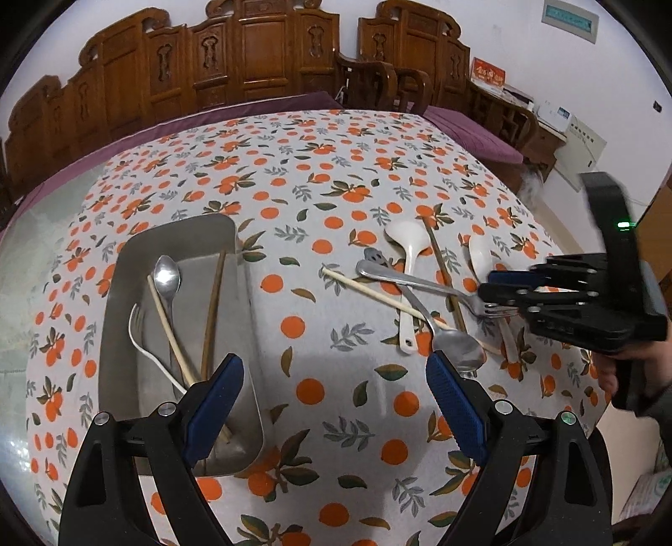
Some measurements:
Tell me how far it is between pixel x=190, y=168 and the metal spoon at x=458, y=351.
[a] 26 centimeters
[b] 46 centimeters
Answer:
[b] 46 centimeters
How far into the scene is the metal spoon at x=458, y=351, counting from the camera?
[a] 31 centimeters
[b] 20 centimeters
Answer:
[b] 20 centimeters
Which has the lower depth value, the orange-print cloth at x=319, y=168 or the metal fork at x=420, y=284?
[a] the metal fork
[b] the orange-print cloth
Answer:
[a] the metal fork
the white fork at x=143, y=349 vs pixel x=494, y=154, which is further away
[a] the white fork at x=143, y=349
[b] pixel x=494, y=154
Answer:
[b] pixel x=494, y=154
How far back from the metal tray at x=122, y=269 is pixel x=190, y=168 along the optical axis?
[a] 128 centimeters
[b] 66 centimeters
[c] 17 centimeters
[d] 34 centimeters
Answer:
[c] 17 centimeters
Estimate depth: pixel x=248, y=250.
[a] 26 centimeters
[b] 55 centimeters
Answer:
[a] 26 centimeters
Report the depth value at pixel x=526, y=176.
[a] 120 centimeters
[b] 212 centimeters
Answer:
[a] 120 centimeters
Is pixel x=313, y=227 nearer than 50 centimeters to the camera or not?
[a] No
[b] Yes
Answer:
[b] Yes
